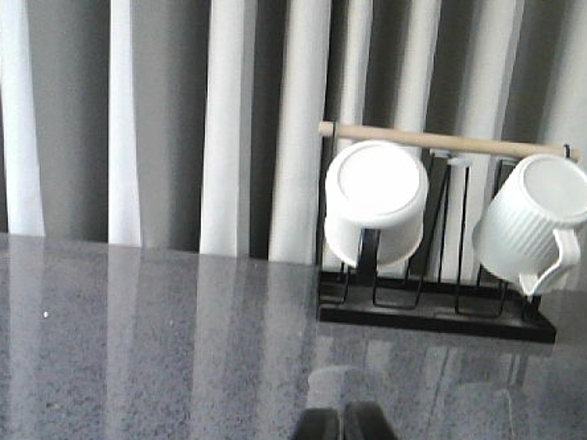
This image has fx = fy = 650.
the cup at pixel column 526, row 245 real width: 84 mm
